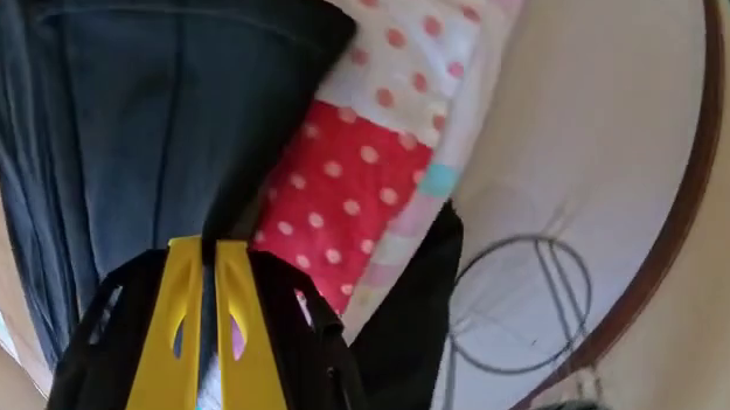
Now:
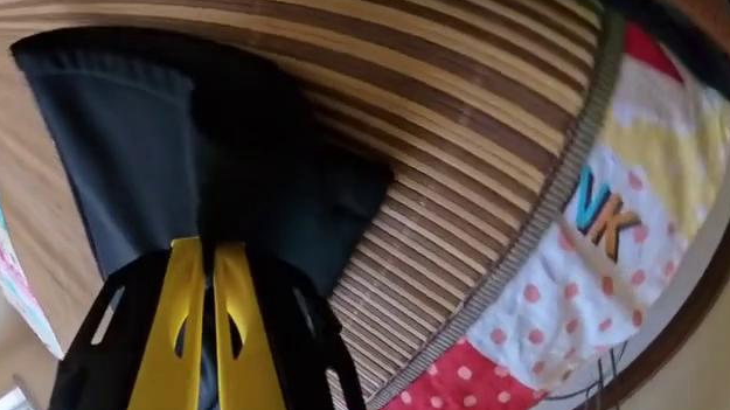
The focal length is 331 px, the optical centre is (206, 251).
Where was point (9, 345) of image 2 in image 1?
out of view
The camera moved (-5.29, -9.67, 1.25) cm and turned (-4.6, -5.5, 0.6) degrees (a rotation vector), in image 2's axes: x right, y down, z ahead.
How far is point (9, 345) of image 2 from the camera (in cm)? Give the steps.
In image 1: out of view, so can't triangulate
Estimated depth ≈ 131.9 cm
